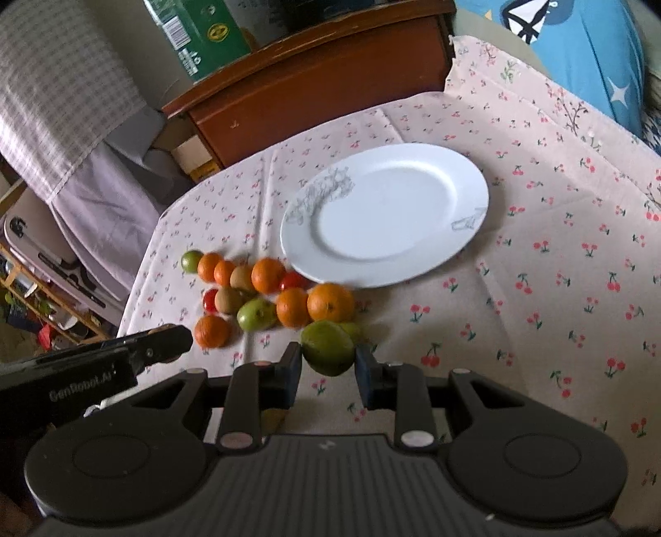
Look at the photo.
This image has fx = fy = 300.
the spot at (303, 172) camera distance: 15.5 inches
camera range to the spot at (483, 165): 10.8 inches
farthest of the spot at (513, 336) and the spot at (151, 134): the spot at (151, 134)
the spot at (325, 238) distance from viewpoint: 11.3 inches
closer: the spot at (334, 139) or the spot at (302, 231): the spot at (302, 231)
real distance the spot at (302, 231) to the spot at (513, 336): 8.2 inches
